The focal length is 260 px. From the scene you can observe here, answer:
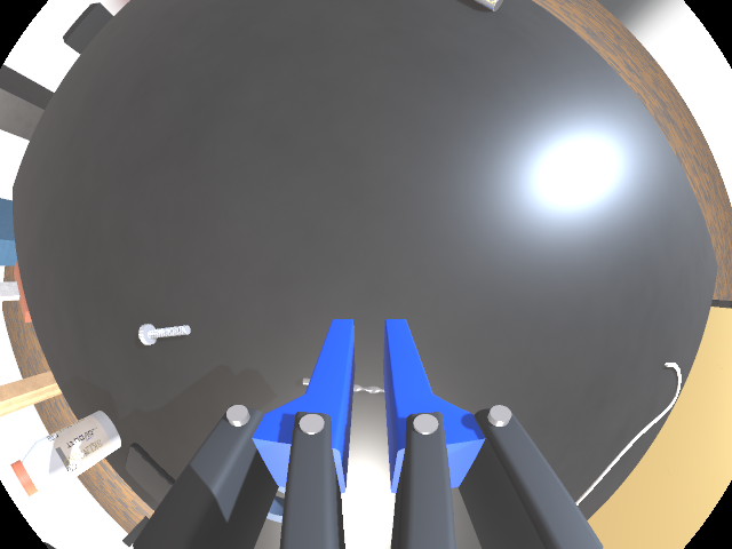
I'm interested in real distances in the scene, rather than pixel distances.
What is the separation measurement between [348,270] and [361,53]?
154 mm

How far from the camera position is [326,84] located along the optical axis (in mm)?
138

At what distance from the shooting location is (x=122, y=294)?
5.57 inches

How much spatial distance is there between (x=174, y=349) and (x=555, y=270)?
0.26 metres

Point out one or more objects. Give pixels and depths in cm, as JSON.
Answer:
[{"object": "bolt", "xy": [151, 333], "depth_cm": 13.1}]

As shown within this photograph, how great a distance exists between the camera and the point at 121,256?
14.1 centimetres

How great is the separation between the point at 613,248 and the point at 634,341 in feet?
0.29

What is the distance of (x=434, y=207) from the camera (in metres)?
0.14

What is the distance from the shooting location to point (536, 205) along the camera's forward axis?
0.443 ft

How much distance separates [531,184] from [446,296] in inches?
3.61

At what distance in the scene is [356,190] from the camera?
0.451 ft

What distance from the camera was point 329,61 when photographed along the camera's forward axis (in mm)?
138

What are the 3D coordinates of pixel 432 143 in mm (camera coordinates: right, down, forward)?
(39, -77, 137)

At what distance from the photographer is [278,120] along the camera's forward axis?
139 mm

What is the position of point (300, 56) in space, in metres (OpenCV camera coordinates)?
(-0.047, -0.157, 0.138)
